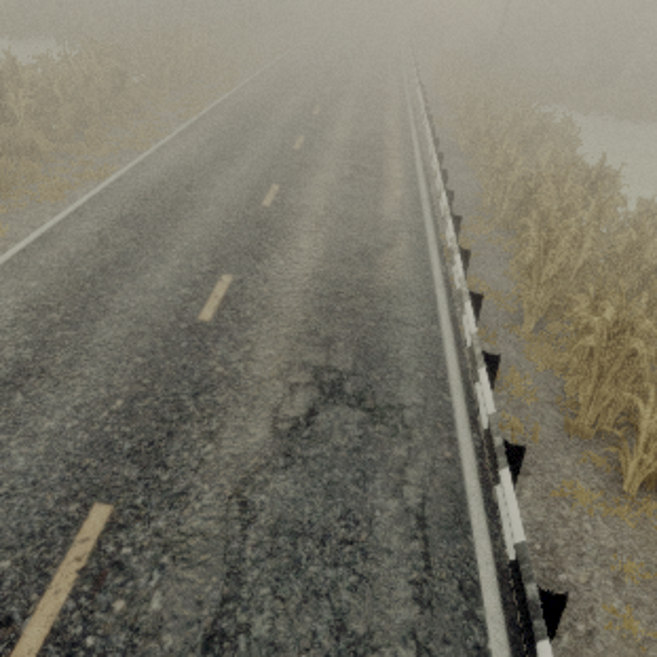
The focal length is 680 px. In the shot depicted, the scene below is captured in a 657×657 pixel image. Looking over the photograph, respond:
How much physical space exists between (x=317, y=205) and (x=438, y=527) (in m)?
10.4

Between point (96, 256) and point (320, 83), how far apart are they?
2355cm

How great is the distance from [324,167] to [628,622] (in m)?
15.2

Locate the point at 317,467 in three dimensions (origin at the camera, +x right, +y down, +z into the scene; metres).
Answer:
(-0.09, 1.52, 7.17)

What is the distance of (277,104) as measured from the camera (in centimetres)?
2699

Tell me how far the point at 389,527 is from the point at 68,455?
11.0 ft

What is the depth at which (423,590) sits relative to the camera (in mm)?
5722

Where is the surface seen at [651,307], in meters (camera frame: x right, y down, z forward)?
(4.77, -0.29, 9.64)

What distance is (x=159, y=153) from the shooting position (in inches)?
749

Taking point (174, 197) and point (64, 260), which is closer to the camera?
point (64, 260)

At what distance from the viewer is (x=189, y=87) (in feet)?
95.7

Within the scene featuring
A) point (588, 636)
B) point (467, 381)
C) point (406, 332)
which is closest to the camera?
point (588, 636)

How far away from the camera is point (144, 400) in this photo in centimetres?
808

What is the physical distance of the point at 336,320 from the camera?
34.6ft

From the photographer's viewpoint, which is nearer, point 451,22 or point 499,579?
point 499,579

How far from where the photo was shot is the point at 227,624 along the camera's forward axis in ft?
17.1

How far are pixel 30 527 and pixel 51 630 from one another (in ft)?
4.10

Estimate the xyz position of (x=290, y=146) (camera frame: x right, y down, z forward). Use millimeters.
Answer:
(-976, -5105, 20752)

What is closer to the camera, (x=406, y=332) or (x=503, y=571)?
(x=503, y=571)

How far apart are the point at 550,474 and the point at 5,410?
6.23 meters

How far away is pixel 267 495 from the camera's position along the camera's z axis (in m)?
6.69

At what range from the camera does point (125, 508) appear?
6384mm

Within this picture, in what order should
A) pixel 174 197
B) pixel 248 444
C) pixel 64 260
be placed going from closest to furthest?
pixel 248 444 < pixel 64 260 < pixel 174 197
